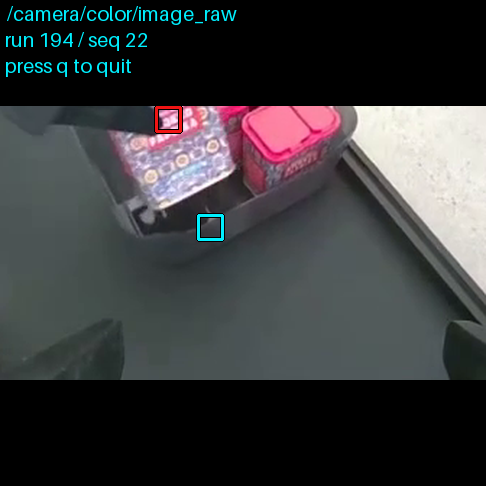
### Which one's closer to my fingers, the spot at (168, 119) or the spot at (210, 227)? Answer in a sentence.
The spot at (168, 119) sits closer.

